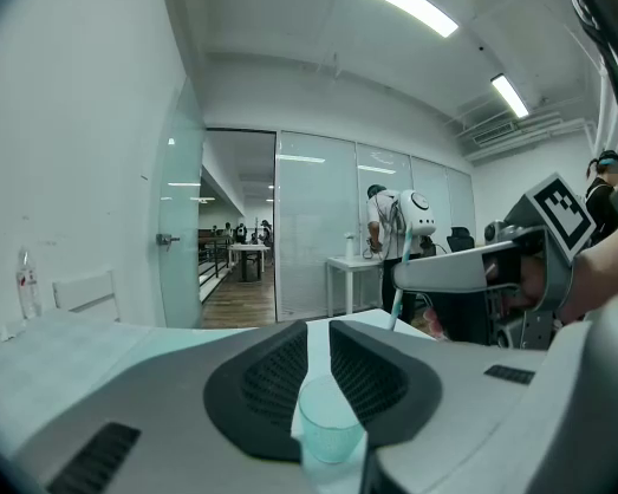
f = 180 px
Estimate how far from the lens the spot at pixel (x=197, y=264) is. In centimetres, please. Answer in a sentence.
The estimated depth of the spot at pixel (x=197, y=264) from the camera is 176.0 centimetres.
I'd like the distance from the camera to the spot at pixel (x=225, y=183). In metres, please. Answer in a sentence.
The spot at pixel (x=225, y=183) appears at a camera distance of 2.933 metres.
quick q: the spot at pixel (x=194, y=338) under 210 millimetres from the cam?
no
